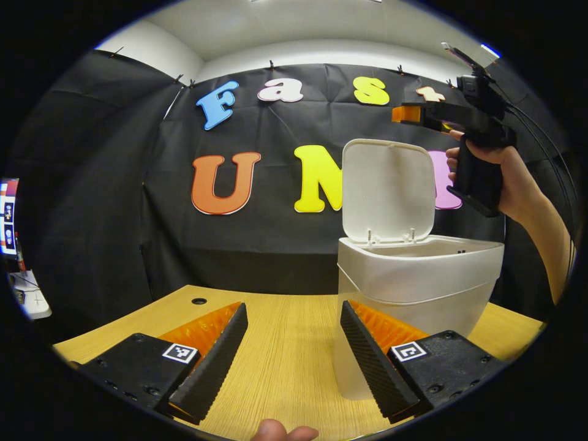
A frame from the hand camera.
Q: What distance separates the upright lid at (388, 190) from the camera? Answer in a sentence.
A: From the viewpoint of this photo, the upright lid at (388, 190) is 29.5 centimeters away.
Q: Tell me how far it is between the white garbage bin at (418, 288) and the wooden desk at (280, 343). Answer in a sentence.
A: The distance of the white garbage bin at (418, 288) from the wooden desk at (280, 343) is about 33.1 centimeters.
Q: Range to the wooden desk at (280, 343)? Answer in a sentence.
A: The depth of the wooden desk at (280, 343) is 33.2 centimeters.
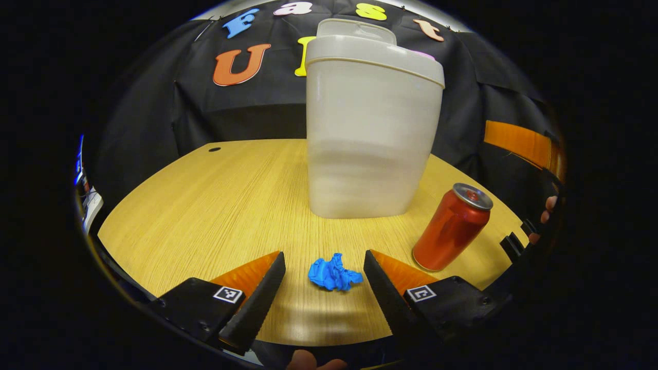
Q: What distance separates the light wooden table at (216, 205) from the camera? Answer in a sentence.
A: From the viewpoint of this photo, the light wooden table at (216, 205) is 23.0 centimeters away.
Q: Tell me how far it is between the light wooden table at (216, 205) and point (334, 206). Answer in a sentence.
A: The distance of the light wooden table at (216, 205) from point (334, 206) is about 19.7 centimeters.
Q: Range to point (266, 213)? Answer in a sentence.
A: The depth of point (266, 213) is 23.1 centimeters.
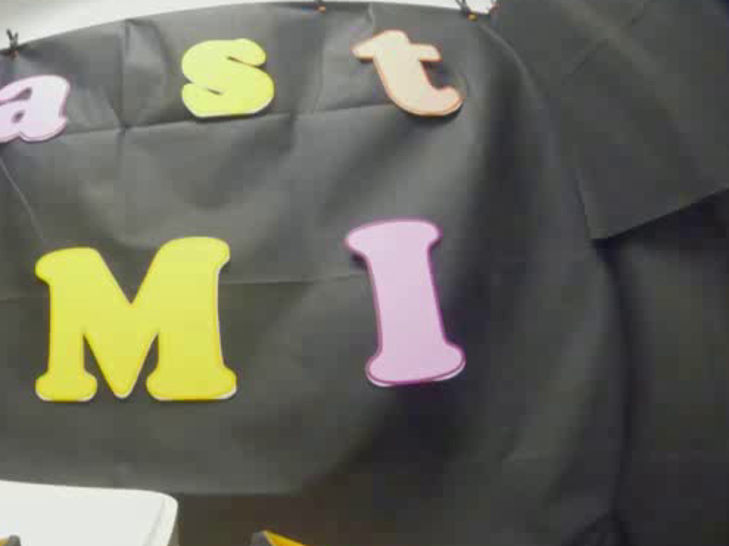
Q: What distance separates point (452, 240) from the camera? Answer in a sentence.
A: From the viewpoint of this photo, point (452, 240) is 80.5 centimeters away.
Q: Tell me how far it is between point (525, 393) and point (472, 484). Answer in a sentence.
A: The distance of point (525, 393) from point (472, 484) is about 18.9 centimeters.
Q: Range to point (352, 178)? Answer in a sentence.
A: The depth of point (352, 178) is 83.5 centimeters.
